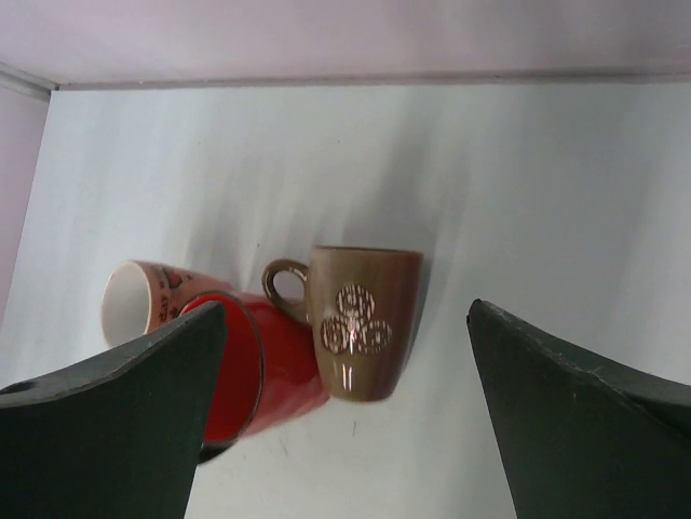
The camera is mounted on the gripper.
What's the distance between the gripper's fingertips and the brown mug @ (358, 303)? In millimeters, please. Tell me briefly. The gap is 72 mm.
